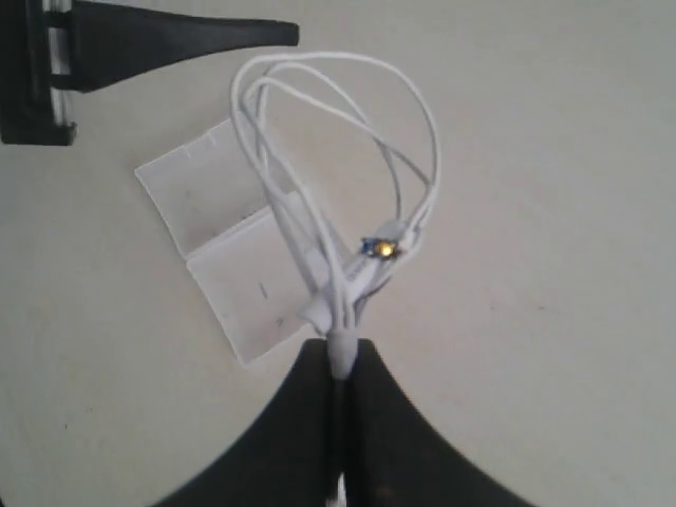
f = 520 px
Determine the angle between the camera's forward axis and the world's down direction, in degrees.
23°
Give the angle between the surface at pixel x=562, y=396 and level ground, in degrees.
0°
